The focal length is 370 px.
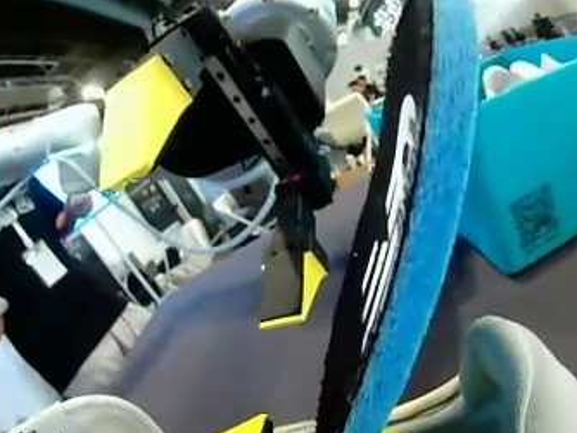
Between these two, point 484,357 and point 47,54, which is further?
point 47,54

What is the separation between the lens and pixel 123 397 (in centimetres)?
49.6

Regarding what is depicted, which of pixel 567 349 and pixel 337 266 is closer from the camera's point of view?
pixel 567 349

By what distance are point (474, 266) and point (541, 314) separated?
100 mm

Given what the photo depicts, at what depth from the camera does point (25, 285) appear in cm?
80.2

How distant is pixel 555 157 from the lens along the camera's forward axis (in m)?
0.224

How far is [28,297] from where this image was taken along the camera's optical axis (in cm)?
80.0

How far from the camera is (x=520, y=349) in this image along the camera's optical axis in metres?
0.070

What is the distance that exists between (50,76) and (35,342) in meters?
6.259

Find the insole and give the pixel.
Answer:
(401, 206)

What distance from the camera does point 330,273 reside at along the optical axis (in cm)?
47.1

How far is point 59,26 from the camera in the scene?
13.916ft

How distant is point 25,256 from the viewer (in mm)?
832

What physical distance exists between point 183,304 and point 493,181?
698 millimetres

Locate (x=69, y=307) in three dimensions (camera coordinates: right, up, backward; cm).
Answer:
(-62.9, -23.0, -88.1)

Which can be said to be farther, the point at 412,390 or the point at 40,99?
the point at 40,99

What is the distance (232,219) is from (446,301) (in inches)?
102.84

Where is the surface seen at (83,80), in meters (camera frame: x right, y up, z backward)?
(-3.800, 2.720, -5.731)
